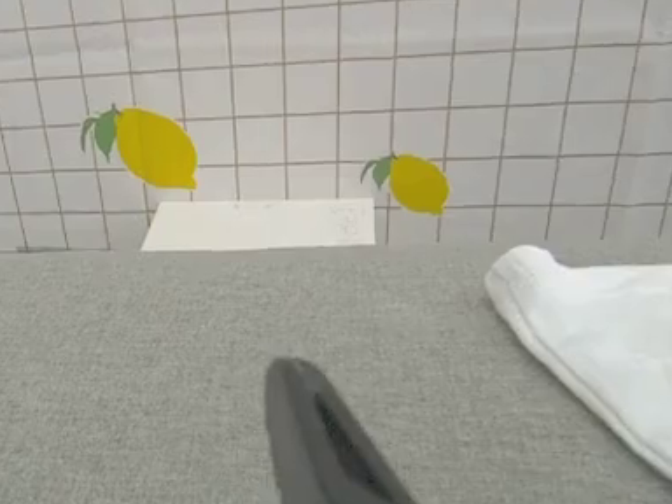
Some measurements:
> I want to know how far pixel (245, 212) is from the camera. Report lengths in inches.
36 inches
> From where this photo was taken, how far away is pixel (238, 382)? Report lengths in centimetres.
30 centimetres
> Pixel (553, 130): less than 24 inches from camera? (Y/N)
N
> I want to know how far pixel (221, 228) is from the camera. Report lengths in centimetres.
90 centimetres
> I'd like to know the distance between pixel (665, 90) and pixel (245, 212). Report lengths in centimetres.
39 centimetres
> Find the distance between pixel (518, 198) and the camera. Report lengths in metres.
0.95 metres
